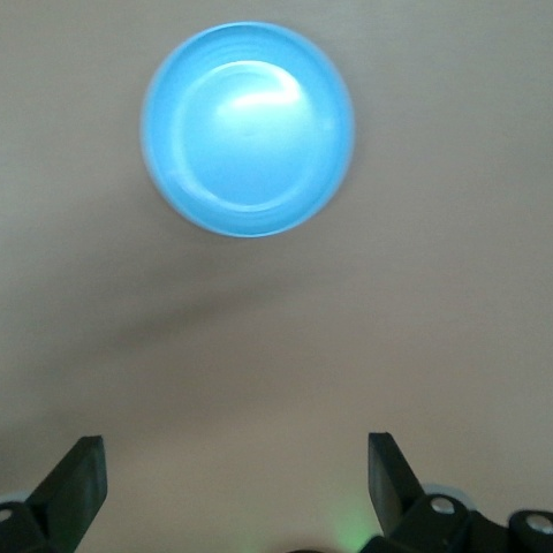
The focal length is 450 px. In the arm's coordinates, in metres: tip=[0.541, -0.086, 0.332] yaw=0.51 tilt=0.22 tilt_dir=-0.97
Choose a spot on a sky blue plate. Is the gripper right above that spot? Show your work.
Sky blue plate: pixel (248, 130)
Where the gripper would land: (247, 237)
Gap right in the image: about 0.002 m
Gap up in the image: about 0.104 m
Image right, in the arm's axes = (cos(yaw), sin(yaw)) = (cos(0.51), sin(0.51)) = (0.873, 0.488)
Image up, in the arm's axes = (-sin(yaw), cos(yaw)) = (-0.488, 0.873)
Move = gap right * image right + gap up * image up = 0.002 * (0.873, 0.488) + 0.104 * (-0.488, 0.873) = (-0.049, 0.092) m
Target = tip + move = (0.541, -0.086) + (-0.049, 0.092) = (0.492, 0.006) m
Distance to move = sqrt((-0.049)^2 + 0.092^2) = 0.104 m
Lined up (within 0.02 m)? 0.104 >= 0.02, so no
